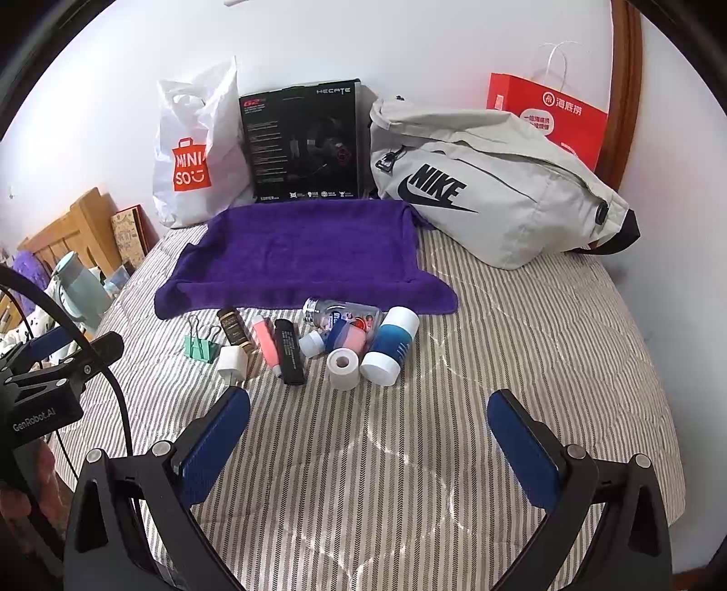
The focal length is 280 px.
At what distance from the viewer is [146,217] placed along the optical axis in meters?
0.63

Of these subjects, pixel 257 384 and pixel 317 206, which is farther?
pixel 317 206

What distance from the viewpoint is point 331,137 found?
0.41 m

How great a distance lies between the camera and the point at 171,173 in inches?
15.32

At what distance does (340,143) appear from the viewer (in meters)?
0.42

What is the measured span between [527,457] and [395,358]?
181 millimetres

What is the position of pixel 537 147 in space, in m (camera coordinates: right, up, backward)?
(0.211, 0.203, -0.262)

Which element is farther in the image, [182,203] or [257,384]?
[182,203]

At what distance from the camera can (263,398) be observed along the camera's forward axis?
0.829 ft

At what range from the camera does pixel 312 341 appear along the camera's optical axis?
0.28 metres

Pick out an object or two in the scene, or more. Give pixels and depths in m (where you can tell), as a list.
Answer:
- purple towel (300, 259): 0.386 m
- green binder clip (200, 347): 0.279 m
- clear bottle (341, 314)
- black lighter (289, 350): 0.276 m
- pink marker (266, 341): 0.286 m
- blue-white bottle (391, 348): 0.254 m

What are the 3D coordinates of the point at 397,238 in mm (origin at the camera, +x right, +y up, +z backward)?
(42, 106, -409)

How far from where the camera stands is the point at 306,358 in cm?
28.5

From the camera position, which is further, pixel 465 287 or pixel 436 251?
pixel 436 251

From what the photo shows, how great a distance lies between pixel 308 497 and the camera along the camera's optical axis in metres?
0.19

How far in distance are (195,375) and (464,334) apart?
308 mm

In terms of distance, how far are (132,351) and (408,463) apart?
381 mm

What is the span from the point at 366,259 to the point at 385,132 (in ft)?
0.70
